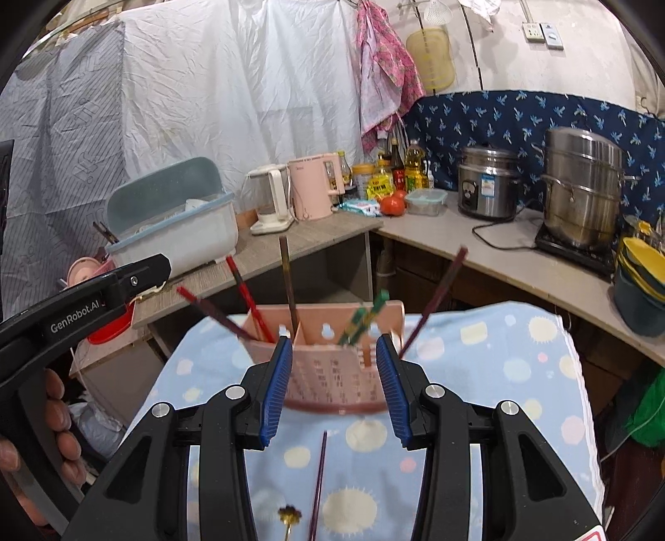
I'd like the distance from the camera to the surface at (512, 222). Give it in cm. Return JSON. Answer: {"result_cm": 77.1}
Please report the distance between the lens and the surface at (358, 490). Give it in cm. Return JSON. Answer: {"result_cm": 22.4}
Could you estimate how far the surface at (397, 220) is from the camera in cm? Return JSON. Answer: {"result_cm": 89.2}
